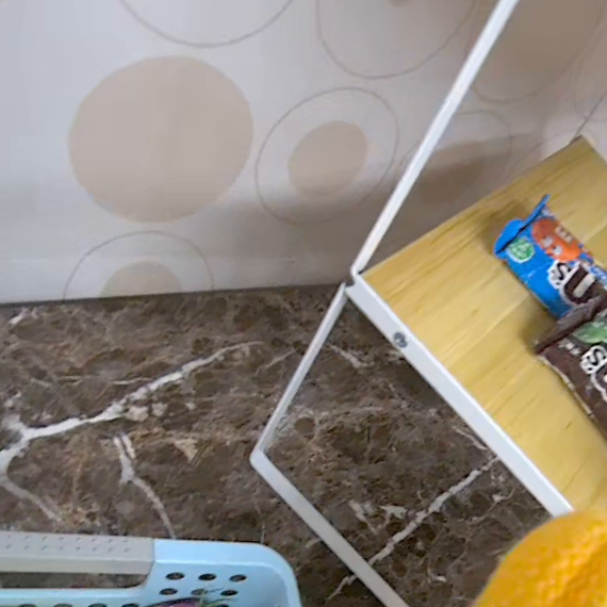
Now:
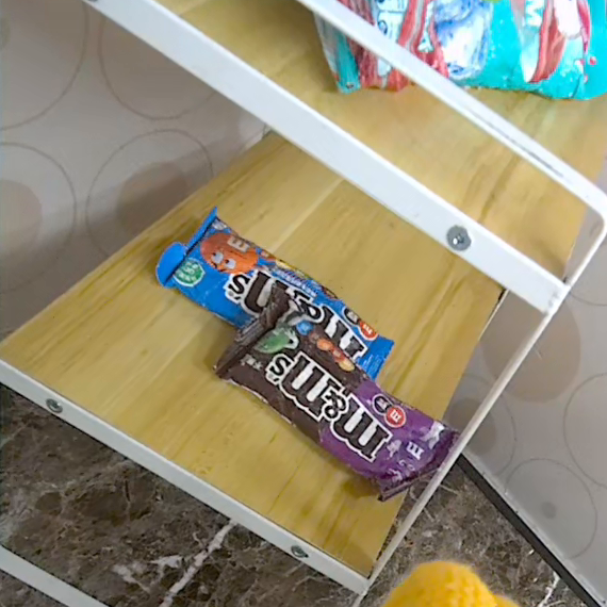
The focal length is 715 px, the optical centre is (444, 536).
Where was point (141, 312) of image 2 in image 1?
[473, 275]
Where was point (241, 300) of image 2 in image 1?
[560, 287]
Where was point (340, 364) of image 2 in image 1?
out of view
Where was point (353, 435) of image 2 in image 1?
out of view
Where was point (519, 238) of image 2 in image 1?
out of view
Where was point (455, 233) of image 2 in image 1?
out of view
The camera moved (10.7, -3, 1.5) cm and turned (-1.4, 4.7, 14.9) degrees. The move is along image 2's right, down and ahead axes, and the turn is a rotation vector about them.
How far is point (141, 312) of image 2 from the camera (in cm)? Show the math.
Match in image 1: (473, 275)
Lens distortion: small, but non-square pixels can throw off triangulation
Depth by eye ≈ 37.6 cm
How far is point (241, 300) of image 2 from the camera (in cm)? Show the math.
Match in image 1: (560, 287)
Lens distortion: small, but non-square pixels can throw off triangulation
Depth by eye ≈ 39.3 cm
